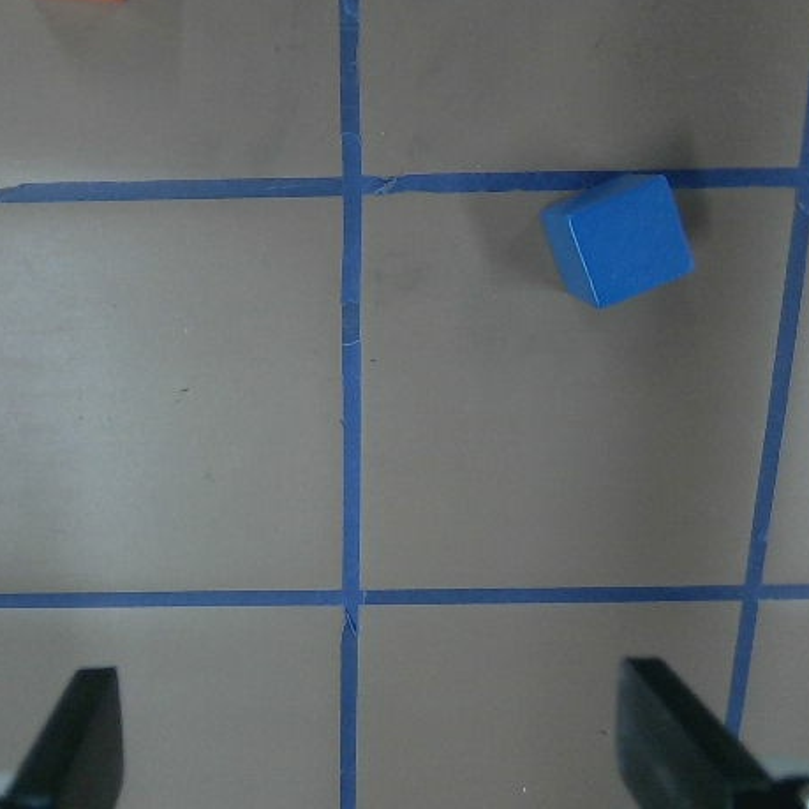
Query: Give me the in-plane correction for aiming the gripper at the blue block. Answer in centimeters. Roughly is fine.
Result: 14 to the right; 10 up
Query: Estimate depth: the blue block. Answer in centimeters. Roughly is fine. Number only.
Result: 38
